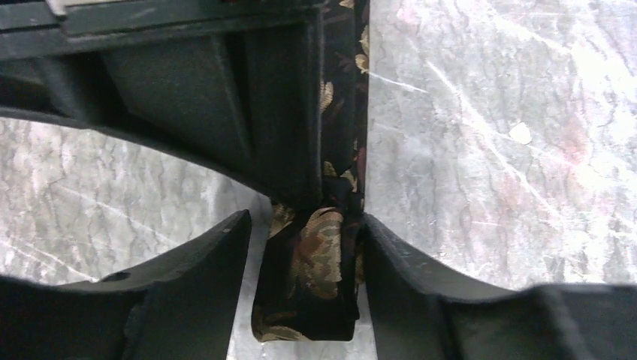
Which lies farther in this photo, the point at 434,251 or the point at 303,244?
the point at 434,251

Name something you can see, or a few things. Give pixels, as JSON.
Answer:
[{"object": "tie", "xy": [319, 259]}]

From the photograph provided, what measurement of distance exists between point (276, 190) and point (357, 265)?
0.05 m

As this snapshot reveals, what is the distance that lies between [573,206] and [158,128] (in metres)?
0.18

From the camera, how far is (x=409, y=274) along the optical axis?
0.261 ft

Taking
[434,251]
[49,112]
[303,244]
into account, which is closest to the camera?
[49,112]

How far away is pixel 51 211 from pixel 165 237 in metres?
0.06

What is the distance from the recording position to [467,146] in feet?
0.51

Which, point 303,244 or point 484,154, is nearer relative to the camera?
point 303,244

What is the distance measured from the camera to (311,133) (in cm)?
10.2

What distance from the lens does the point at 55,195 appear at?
161mm

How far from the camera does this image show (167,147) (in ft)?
0.32

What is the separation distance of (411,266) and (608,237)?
12.8 cm

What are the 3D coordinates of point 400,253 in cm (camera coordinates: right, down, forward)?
(2.4, 2.1, 9.6)

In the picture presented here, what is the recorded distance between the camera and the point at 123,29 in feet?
0.20

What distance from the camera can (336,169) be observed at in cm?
14.4

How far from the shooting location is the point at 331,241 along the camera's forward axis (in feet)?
0.41

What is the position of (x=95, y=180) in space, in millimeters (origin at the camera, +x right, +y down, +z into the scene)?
(-111, -1, 160)
